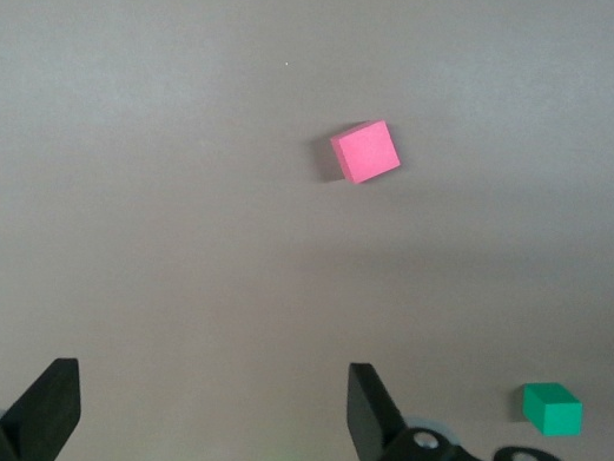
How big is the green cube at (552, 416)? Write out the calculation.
Real span ≈ 6.9 cm
Opposite edges: (552, 383), (552, 435)
Span in the image = 435 - 383 = 52 px
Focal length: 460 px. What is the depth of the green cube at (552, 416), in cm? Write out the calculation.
Distance from the camera = focal length * real span / span in the image = 460 * 6.9 / 52 = 61.0 cm
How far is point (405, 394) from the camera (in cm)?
67.1
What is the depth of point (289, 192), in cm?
62.1
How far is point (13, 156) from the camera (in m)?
0.62
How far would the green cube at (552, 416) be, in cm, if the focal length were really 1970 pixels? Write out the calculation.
Distance from the camera = focal length * real span / span in the image = 1970 * 6.9 / 52 = 261.4 cm
